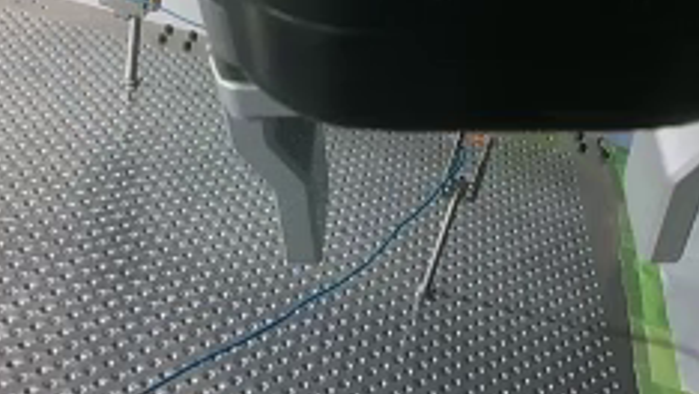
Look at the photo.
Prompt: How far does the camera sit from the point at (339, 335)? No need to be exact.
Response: 742 mm

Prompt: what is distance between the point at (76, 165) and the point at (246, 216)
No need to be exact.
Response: 162 mm

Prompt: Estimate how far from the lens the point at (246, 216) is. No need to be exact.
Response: 849 mm

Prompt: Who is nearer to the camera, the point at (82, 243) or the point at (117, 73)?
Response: the point at (82, 243)

